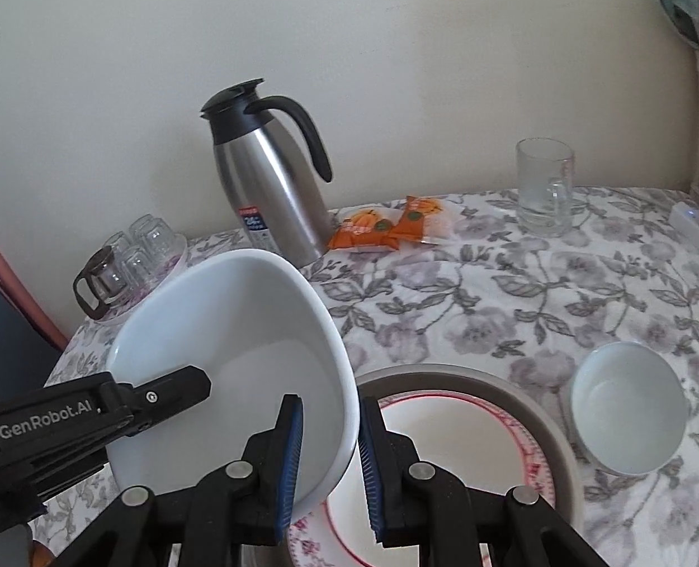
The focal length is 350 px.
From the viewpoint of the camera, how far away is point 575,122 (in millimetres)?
432

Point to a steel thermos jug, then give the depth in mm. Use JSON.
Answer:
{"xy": [272, 182], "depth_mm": 429}

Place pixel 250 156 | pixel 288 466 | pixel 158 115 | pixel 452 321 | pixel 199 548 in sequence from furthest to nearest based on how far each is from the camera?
pixel 158 115 > pixel 250 156 > pixel 452 321 > pixel 288 466 > pixel 199 548

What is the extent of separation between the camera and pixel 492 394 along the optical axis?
0.752ft

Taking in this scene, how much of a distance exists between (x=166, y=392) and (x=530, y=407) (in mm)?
227

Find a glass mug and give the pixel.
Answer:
(543, 189)

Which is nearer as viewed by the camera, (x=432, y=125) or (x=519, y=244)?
(x=519, y=244)

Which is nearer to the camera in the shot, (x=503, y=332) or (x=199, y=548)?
(x=199, y=548)

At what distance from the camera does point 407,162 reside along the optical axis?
21.56 inches

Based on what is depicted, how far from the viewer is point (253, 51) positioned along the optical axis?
44.7 cm

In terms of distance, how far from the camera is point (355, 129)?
523 mm

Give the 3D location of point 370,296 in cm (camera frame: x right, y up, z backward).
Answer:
(2.5, -1.5, -41.6)

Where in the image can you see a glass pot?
(111, 278)

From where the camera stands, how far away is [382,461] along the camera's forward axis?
78mm

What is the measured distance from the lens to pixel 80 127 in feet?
1.782

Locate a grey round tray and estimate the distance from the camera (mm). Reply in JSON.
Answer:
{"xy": [551, 423], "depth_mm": 193}

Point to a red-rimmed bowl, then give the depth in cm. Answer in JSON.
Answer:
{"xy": [437, 434], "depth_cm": 20.4}

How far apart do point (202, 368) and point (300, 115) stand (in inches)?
12.75

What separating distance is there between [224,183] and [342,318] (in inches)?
9.75

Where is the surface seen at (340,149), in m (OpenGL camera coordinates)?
(-0.013, 0.226, -0.550)

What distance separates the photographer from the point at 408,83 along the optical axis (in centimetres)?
45.9

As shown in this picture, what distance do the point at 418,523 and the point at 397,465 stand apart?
0.019m

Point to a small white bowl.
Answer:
(626, 410)
